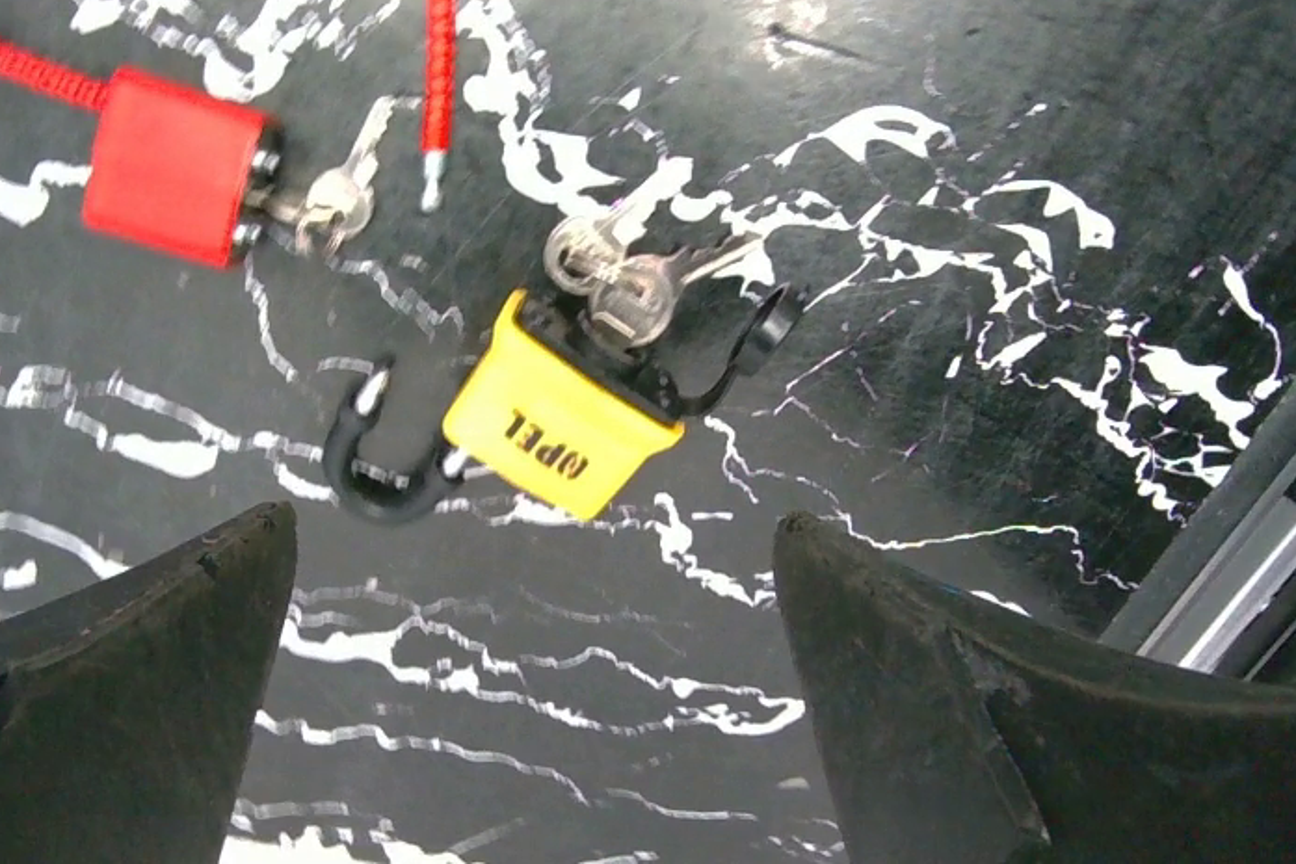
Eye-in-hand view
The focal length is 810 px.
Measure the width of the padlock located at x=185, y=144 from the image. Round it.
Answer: About 3cm across.
